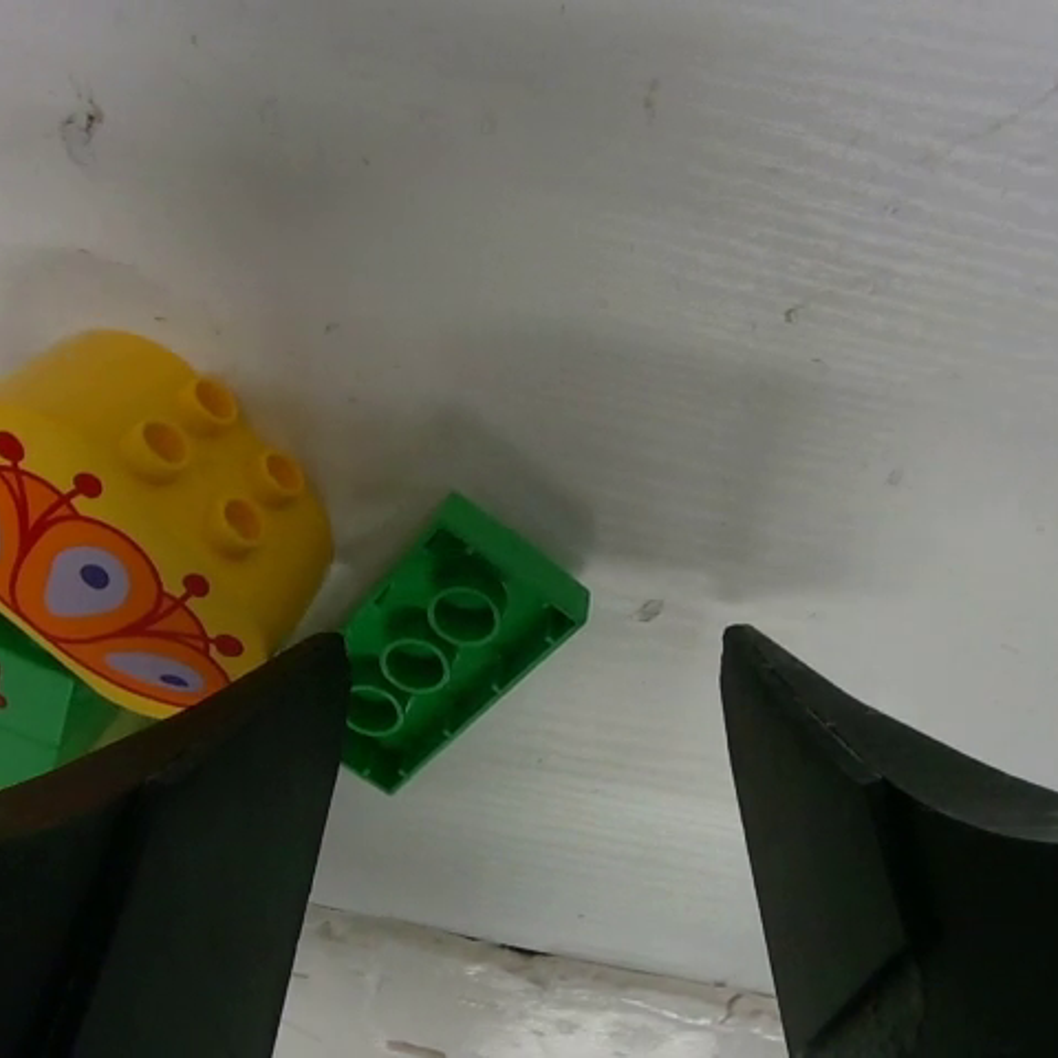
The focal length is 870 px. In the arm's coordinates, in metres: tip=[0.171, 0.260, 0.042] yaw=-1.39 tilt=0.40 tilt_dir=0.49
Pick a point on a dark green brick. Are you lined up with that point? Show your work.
Dark green brick: at (455, 640)
Going straight down, the gripper lands at: (539, 627)
Gap right in the picture ≈ -0.016 m
Gap up in the picture ≈ -0.002 m
Picture right, in the arm's axes = (cos(yaw), sin(yaw)) = (cos(-1.39), sin(-1.39)) = (0.180, -0.984)
Picture up, in the arm's axes = (-sin(yaw), cos(yaw)) = (0.984, 0.180)
Move = gap right * picture right + gap up * picture up = -0.016 * (0.180, -0.984) + (-0.002) * (0.984, 0.180) = (-0.005, 0.015) m
Target = tip + move = (0.171, 0.260) + (-0.005, 0.015) = (0.166, 0.275) m
Length of the move = sqrt((-0.005)^2 + 0.015^2) = 0.016 m
Lined up (within 0.02 m)? 0.016 < 0.02, so yes
